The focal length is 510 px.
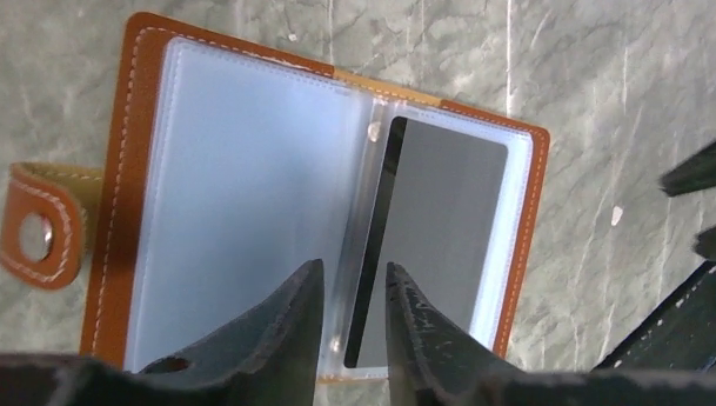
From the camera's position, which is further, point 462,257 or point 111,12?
point 462,257

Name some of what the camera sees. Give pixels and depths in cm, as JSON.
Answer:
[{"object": "card holder", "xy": [142, 68], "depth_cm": 13.0}, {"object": "pale blue panel", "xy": [231, 223], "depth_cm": 14.7}, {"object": "dark grey card", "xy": [448, 233], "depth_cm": 18.6}]

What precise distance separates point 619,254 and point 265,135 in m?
0.198

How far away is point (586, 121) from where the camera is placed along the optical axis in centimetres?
22.5

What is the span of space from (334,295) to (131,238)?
6.5 centimetres

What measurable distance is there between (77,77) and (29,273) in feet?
0.172

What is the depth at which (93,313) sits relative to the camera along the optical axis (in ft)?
0.450

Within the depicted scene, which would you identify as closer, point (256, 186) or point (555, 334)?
point (256, 186)

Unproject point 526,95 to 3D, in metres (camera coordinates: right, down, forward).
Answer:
(0.069, -0.043, 0.205)

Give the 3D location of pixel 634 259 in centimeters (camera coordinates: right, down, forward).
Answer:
(14.6, 3.0, 26.2)

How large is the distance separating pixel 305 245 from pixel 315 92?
0.047m

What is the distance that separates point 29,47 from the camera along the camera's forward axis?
12.3cm

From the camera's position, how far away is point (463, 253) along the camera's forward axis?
192mm

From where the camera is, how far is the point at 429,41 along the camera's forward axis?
0.178m

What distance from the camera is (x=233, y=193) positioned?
0.146 meters

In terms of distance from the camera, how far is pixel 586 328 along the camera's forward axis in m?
0.251

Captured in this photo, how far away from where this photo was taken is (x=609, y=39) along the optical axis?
0.738 ft

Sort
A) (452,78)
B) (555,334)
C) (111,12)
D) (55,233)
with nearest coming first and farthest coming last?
(55,233)
(111,12)
(452,78)
(555,334)
